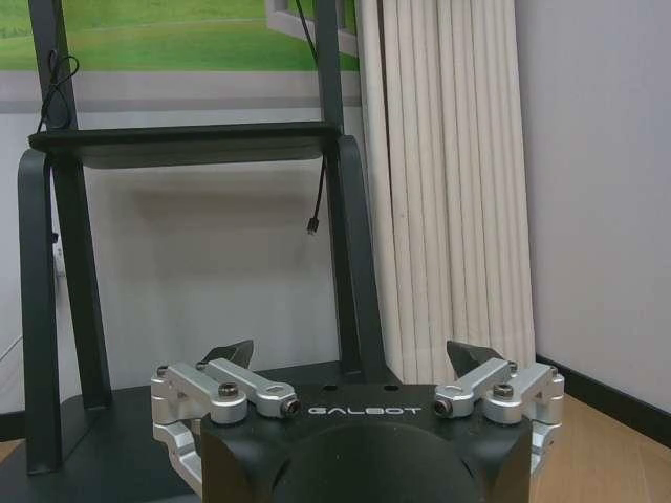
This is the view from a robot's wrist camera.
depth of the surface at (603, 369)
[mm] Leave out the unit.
835
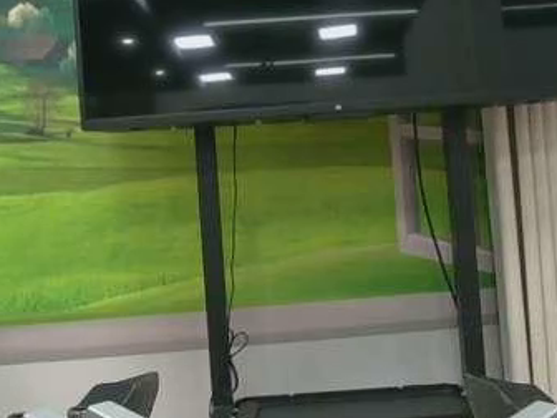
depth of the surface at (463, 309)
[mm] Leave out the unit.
1317
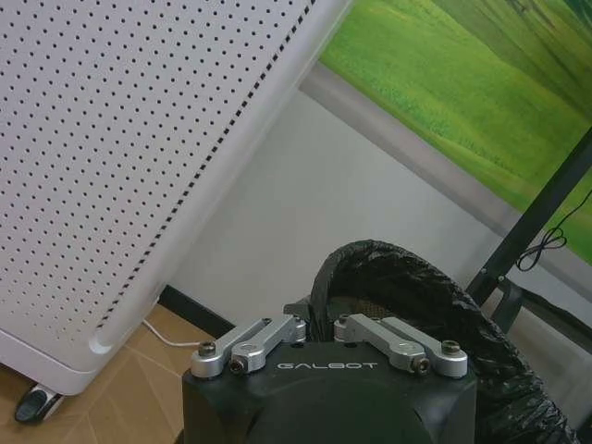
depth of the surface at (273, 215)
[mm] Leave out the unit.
984
